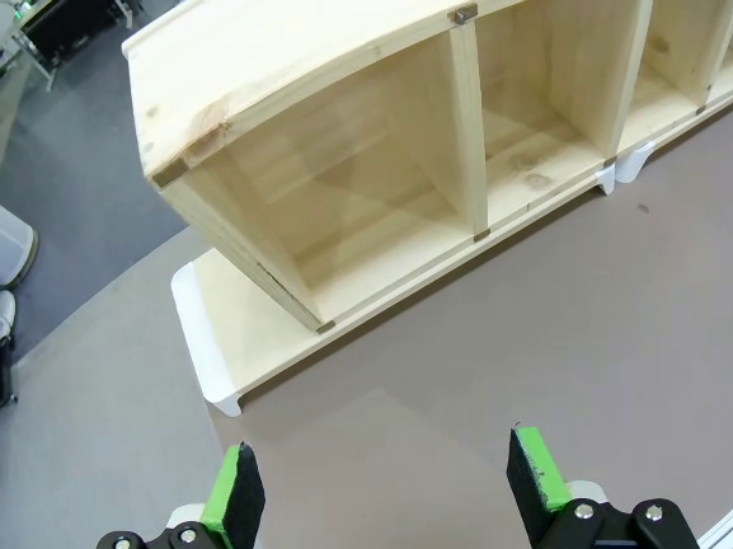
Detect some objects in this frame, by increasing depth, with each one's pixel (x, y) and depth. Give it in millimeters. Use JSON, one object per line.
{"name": "wooden board", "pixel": [212, 198], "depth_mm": 280}
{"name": "wooden board", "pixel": [431, 89], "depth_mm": 330}
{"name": "wooden board", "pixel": [657, 107], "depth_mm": 491}
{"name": "white plastic bin", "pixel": [17, 238], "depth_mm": 1875}

